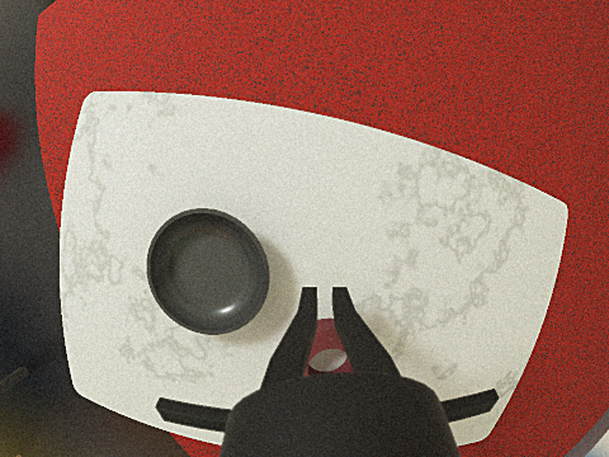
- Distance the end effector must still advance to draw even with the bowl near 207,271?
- 21 millimetres
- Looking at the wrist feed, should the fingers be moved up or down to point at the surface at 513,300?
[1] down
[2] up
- 1
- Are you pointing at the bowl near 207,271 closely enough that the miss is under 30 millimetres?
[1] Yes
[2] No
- 2
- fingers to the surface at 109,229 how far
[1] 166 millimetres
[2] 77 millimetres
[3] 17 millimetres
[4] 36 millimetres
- 1
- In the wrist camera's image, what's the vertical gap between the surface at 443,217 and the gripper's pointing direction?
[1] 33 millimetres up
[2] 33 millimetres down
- 1
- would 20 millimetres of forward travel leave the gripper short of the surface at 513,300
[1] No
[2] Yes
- 2
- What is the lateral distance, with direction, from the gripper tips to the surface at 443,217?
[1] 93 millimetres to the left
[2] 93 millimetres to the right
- 2
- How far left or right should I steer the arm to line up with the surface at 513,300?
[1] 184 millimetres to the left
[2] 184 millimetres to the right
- 2
